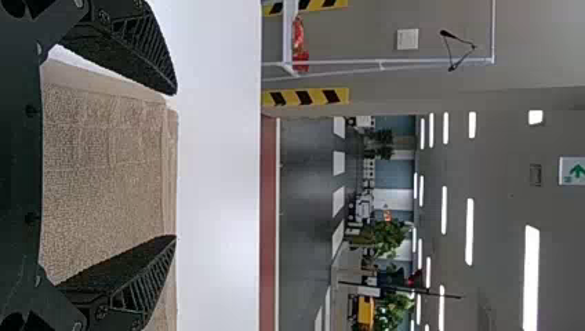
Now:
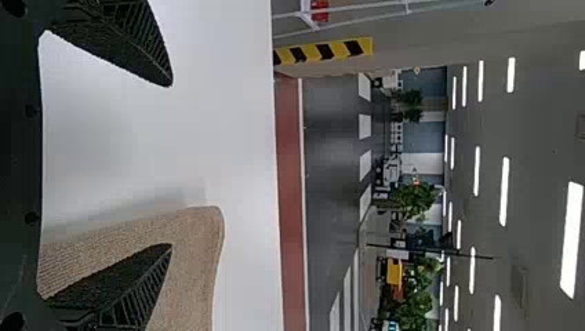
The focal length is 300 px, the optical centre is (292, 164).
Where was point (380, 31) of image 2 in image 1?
[356, 83]
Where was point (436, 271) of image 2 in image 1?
[407, 308]
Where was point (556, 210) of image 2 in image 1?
[516, 252]
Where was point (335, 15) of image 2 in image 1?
[315, 67]
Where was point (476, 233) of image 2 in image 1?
[445, 272]
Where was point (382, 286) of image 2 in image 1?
[354, 325]
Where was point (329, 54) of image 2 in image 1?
[307, 100]
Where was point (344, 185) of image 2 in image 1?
[317, 221]
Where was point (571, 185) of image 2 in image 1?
[528, 229]
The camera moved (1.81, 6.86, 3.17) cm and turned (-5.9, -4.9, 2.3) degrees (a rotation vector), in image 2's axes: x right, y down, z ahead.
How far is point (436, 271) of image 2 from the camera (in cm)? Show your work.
Match in image 1: (407, 308)
Lens distortion: small
Without the rotation = (407, 308) rotated by (5.9, 4.9, -2.3) degrees = (437, 271)
Parallax in x = 437 − 436 = 1 px, too small to triangulate
Estimated depth ≈ 1105.5 cm
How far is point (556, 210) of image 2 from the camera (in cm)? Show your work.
Match in image 1: (516, 252)
Lens distortion: small
Without the rotation = (516, 252) rotated by (5.9, 4.9, -2.3) degrees = (556, 214)
Parallax in y = 214 − 210 = 4 px, too small to triangulate
Estimated depth ≈ 361.4 cm
